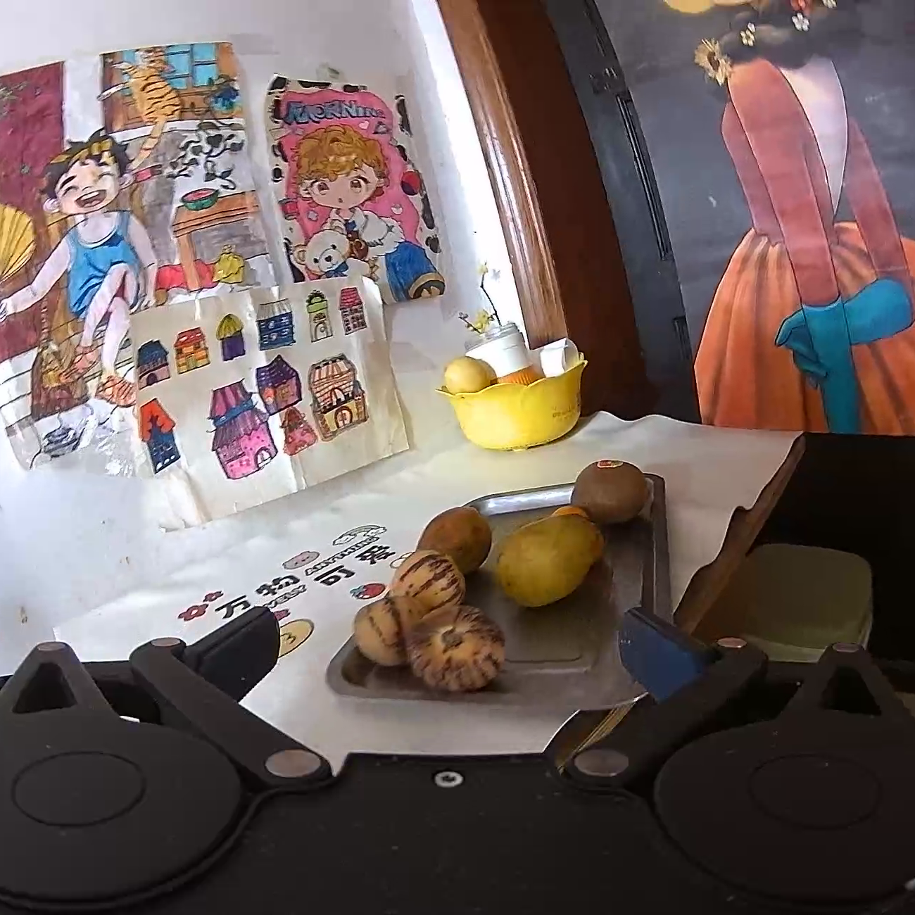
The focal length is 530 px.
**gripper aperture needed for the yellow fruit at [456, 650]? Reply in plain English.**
Around 51 mm across.

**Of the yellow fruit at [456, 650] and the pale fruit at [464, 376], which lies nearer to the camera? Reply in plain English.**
The yellow fruit is nearer.

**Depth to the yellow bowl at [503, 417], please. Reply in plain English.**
Somewhere near 668 mm.

